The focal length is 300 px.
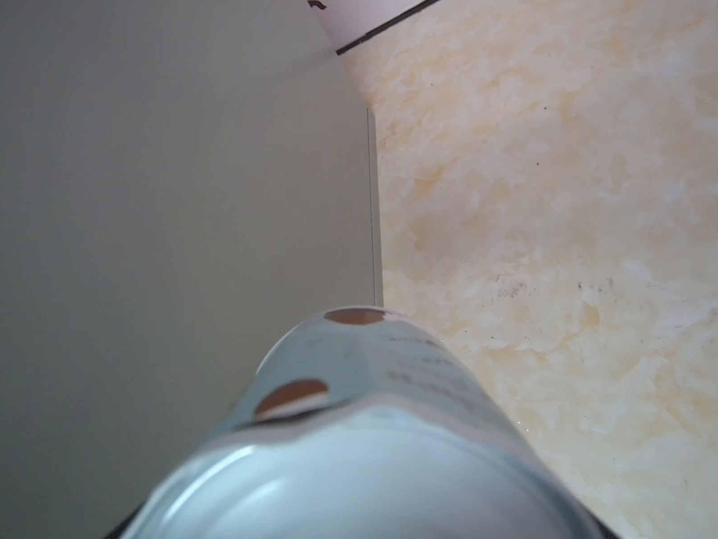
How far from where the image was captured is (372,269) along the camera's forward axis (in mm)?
340

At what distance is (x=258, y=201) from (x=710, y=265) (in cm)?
34.6

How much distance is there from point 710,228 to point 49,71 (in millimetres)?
418

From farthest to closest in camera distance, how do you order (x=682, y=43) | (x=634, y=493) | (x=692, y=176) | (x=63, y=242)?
(x=682, y=43) > (x=692, y=176) > (x=634, y=493) > (x=63, y=242)

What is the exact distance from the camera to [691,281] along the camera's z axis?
24.2cm

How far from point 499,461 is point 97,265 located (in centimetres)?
14.1

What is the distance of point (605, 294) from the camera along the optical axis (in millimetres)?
264

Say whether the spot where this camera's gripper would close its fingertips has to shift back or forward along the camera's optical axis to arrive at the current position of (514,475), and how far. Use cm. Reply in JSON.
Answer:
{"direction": "back", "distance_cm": 2.7}

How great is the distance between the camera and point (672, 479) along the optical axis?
22.4 centimetres

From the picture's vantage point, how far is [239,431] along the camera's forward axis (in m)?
0.07

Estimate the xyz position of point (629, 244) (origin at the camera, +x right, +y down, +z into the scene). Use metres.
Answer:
(0.237, -0.021, 0.264)

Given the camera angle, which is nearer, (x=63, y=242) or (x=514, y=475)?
(x=514, y=475)

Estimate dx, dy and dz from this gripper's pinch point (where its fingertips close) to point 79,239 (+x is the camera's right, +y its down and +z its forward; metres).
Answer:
(-0.097, -0.056, 0.009)

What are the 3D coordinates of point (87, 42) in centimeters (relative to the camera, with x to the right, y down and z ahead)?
(-10.4, -8.1, 11.1)

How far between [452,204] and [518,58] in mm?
185

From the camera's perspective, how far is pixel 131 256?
0.12m

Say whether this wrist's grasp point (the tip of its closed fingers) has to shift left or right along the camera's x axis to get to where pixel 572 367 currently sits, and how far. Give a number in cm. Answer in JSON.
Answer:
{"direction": "right", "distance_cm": 18.4}

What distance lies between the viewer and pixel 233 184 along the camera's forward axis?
170 millimetres

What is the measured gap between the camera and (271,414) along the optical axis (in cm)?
6.9

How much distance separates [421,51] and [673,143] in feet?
1.01

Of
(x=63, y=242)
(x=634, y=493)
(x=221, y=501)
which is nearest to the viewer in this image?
(x=221, y=501)

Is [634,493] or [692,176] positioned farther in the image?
[692,176]

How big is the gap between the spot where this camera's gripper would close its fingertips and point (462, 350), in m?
0.23

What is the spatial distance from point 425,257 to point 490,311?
3.39 inches

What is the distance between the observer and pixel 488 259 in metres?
0.31

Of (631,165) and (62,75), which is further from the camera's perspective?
(631,165)

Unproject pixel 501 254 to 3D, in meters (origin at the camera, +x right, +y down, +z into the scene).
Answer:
(0.145, -0.015, 0.308)
